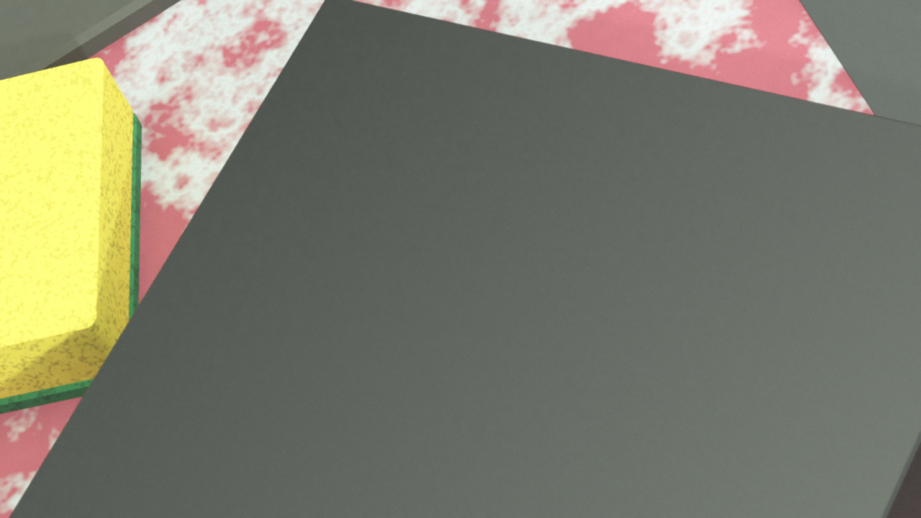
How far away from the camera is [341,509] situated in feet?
2.097

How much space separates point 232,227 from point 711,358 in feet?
0.447

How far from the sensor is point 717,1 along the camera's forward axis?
75.7cm

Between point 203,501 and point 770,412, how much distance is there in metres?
0.137

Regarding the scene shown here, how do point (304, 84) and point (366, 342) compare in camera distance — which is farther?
point (304, 84)

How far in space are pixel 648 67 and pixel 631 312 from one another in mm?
74

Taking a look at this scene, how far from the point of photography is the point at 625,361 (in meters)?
0.640

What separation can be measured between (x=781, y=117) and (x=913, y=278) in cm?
6.0

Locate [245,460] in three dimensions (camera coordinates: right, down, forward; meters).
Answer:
(-0.051, 0.048, 0.655)

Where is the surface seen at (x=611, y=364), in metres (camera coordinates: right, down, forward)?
(0.035, 0.025, 0.641)

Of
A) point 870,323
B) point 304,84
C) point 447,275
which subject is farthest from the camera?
point 304,84

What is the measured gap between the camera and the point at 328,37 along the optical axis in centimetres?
72.6

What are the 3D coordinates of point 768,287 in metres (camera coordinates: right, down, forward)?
(0.072, 0.007, 0.641)

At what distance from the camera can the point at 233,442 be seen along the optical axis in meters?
0.659

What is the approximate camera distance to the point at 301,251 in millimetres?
687

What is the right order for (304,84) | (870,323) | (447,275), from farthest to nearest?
(304,84), (447,275), (870,323)

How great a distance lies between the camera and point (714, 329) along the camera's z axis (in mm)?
638

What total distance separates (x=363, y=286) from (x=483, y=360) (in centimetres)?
4.1

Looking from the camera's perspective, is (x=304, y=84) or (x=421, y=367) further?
(x=304, y=84)

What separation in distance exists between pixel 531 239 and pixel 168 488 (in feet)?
0.350

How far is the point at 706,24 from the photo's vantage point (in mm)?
753

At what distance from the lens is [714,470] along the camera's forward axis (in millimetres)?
617
